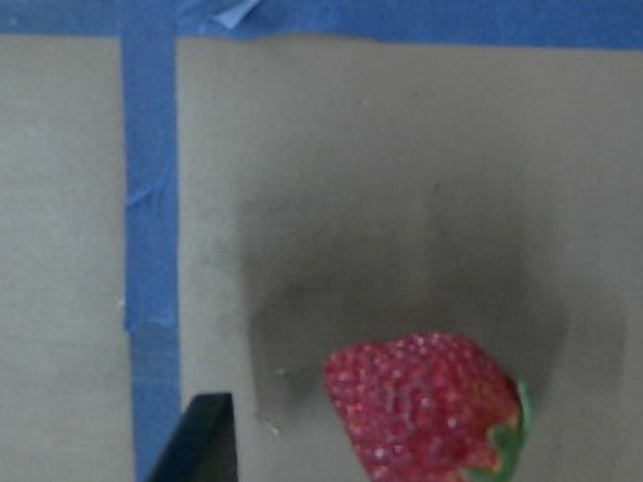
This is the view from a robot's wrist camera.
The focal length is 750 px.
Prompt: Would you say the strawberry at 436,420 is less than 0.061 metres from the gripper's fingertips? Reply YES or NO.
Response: YES

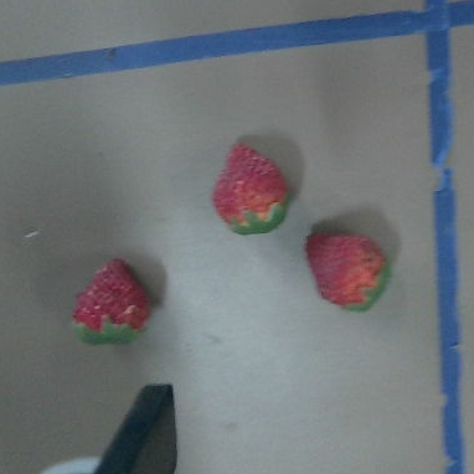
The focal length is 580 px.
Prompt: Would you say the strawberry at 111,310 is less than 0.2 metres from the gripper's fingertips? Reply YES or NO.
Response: YES

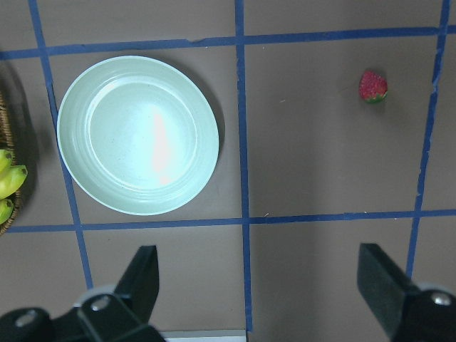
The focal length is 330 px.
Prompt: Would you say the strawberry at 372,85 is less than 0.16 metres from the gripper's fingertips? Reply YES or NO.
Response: NO

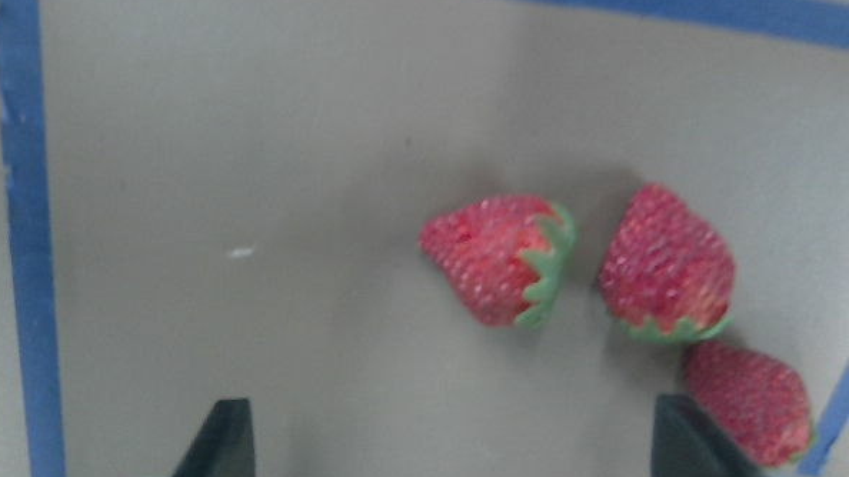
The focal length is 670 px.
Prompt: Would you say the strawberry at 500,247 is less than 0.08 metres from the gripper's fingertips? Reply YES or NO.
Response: YES

